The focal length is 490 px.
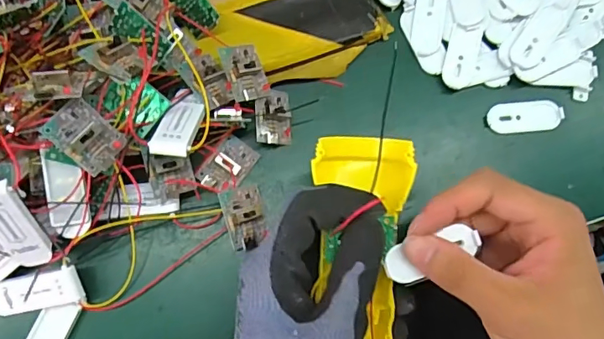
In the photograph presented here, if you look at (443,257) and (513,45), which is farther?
(513,45)

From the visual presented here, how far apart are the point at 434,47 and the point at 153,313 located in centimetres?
24.5

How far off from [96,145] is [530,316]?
230 millimetres

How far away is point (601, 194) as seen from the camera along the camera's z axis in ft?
1.05

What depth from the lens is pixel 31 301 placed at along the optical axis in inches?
11.09

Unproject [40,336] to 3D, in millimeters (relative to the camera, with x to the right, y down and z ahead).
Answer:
(-152, 97, 286)

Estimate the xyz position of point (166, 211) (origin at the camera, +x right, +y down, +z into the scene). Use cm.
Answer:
(-8.2, 2.5, 30.0)

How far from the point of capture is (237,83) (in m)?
0.30

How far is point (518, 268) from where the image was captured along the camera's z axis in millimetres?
242

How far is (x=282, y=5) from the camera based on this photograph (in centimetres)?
31.6

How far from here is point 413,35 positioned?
0.33 m

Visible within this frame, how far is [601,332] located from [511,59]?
6.75 inches

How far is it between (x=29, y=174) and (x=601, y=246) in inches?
34.49

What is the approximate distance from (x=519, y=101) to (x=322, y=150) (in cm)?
15.8

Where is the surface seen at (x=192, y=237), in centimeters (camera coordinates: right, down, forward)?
(-6.8, 4.2, 30.5)

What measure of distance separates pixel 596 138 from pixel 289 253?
0.23 meters

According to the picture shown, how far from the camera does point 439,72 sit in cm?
32.3

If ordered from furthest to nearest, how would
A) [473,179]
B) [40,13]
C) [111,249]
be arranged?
[111,249], [40,13], [473,179]

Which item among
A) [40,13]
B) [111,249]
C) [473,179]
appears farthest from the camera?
[111,249]

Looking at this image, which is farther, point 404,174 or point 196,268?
point 196,268

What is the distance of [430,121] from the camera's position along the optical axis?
1.057 feet

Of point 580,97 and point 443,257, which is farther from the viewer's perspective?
point 580,97

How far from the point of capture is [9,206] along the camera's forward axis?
9.48 inches
